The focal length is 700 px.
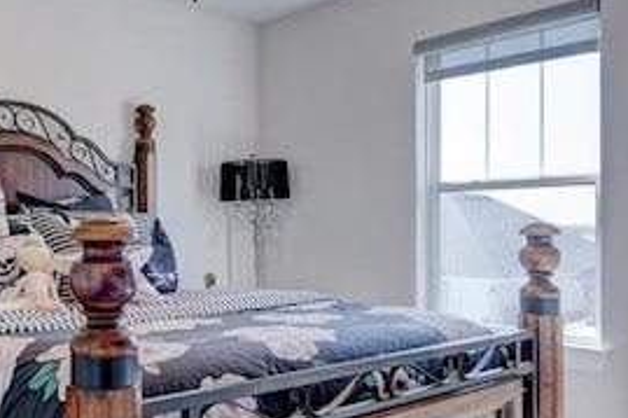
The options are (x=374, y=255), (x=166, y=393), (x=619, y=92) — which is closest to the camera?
(x=166, y=393)

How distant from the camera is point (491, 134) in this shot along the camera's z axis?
3.86 meters

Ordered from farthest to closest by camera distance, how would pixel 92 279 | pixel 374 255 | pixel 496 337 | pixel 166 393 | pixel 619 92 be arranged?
pixel 374 255, pixel 619 92, pixel 496 337, pixel 166 393, pixel 92 279

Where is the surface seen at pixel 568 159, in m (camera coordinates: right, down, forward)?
(1.16, -0.22, 3.55)

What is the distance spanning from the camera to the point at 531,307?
238 centimetres

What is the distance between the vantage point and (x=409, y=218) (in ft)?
13.1

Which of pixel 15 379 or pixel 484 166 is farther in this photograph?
pixel 484 166

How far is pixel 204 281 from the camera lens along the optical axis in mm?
4323

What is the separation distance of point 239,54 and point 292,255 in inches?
54.6

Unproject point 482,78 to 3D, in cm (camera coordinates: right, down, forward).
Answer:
(84, -67, 389)

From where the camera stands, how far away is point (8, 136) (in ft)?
11.1

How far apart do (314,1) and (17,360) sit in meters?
3.28

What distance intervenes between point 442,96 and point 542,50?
1.92ft

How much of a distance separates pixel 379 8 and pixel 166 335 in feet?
9.14

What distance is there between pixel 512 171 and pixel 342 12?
1417 millimetres

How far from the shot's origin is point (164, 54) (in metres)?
4.25

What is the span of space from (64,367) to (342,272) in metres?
2.93

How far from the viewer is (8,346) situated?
68.0 inches

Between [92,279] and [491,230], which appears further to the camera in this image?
[491,230]

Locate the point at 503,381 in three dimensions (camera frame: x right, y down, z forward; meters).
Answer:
(0.55, 0.52, 2.18)

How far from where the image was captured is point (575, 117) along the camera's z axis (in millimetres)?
3521

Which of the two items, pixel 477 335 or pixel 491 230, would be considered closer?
pixel 477 335

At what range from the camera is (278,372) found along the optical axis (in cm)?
163
